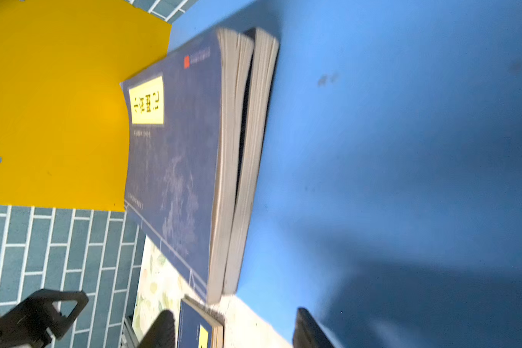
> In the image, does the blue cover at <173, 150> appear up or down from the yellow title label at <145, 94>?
down
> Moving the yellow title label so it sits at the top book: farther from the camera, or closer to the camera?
closer
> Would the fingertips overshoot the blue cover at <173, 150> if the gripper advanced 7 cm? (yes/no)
no
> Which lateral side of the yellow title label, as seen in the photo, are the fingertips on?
right
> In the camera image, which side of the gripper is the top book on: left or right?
left
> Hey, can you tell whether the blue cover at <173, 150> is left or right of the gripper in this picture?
left
